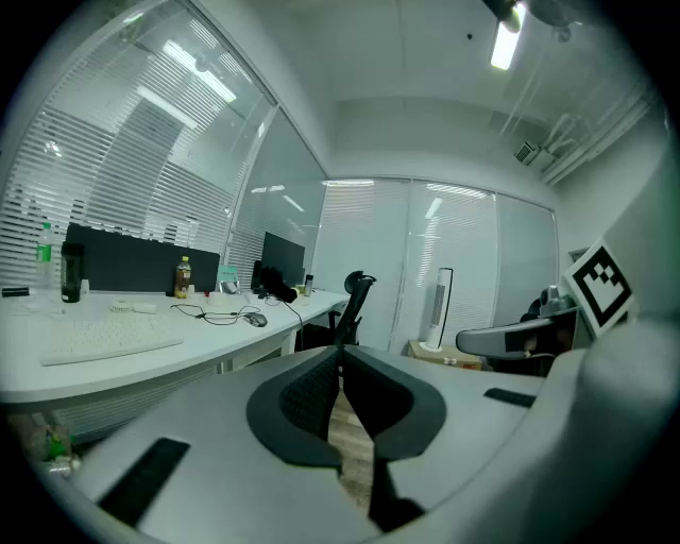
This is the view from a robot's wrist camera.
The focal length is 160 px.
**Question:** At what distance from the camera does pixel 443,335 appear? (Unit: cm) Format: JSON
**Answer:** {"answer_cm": 161.8}

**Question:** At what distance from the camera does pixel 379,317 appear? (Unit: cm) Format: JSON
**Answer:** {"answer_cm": 186.2}

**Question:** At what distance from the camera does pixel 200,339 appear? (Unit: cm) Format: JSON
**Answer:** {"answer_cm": 34.9}

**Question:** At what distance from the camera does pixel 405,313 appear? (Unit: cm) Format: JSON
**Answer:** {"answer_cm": 178.7}

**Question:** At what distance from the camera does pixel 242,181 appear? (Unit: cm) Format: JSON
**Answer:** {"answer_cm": 93.5}

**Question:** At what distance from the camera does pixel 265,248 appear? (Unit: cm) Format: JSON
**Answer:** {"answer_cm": 107.2}

